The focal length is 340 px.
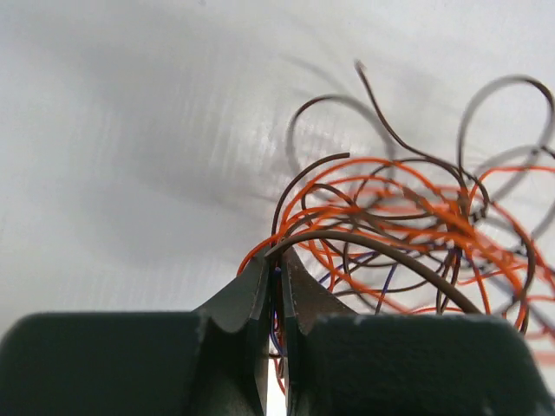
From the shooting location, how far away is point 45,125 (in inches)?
5.67

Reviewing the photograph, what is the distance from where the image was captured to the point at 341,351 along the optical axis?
31 mm

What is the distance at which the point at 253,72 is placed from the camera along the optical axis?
152 millimetres

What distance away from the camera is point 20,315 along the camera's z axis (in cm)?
16.2

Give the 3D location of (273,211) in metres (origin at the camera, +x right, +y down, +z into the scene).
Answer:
(0.002, -0.003, 0.169)

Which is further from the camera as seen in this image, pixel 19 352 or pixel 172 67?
pixel 172 67

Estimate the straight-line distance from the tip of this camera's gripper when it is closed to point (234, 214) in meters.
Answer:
0.03

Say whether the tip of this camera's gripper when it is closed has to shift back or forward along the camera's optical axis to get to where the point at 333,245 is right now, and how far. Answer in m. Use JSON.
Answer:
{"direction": "forward", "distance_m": 0.019}

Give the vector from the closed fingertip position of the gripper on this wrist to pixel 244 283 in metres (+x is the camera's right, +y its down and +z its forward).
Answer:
(-0.005, 0.002, -0.050)

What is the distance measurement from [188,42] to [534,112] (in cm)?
18.4

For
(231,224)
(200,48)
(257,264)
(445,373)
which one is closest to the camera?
(445,373)

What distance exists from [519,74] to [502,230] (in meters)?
0.09

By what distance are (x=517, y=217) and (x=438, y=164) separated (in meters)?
0.07

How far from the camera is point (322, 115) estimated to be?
16.1 cm

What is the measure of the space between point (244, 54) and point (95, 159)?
8.0 centimetres

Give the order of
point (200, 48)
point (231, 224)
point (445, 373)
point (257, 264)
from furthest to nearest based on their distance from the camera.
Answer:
1. point (231, 224)
2. point (200, 48)
3. point (257, 264)
4. point (445, 373)

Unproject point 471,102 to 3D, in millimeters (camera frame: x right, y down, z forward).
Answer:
(106, -60, 172)

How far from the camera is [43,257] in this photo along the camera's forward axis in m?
0.16

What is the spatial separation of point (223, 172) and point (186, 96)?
0.122 feet

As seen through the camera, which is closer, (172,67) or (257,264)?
(257,264)

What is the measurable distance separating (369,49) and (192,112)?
0.09 metres

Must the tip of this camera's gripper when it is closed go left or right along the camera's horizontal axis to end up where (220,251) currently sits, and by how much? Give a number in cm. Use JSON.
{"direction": "left", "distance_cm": 2.2}

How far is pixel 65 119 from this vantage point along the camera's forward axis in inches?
5.69

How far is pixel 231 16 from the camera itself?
145 mm

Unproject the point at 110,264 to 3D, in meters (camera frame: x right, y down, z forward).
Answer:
(-0.075, 0.022, 0.163)

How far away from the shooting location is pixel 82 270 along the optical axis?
0.531 feet
